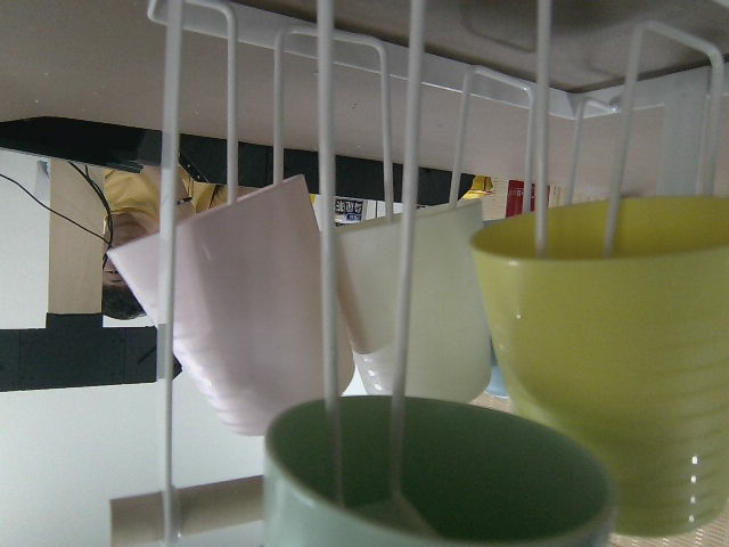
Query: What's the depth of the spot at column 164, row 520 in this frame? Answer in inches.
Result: It's roughly 5.6 inches from the lens.
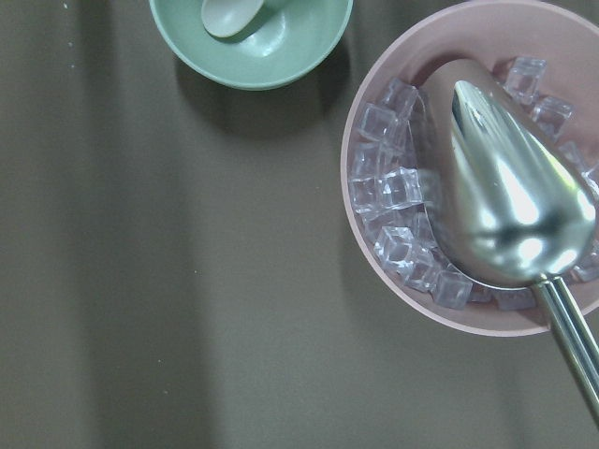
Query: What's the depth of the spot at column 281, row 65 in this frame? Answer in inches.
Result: It's roughly 12.8 inches from the lens.
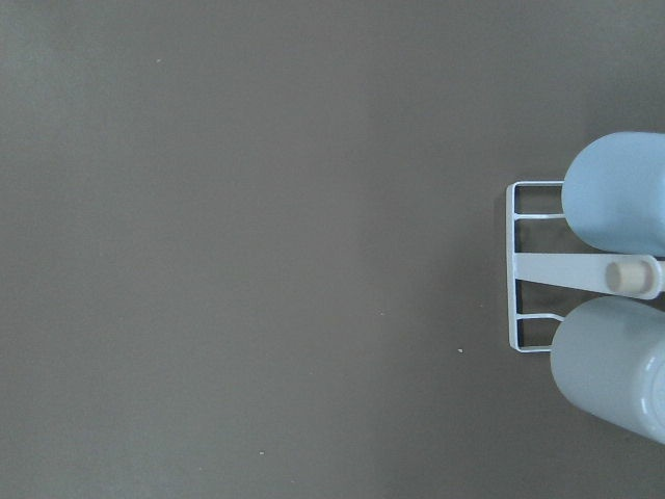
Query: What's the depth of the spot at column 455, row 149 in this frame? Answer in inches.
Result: It's roughly 15.2 inches from the lens.
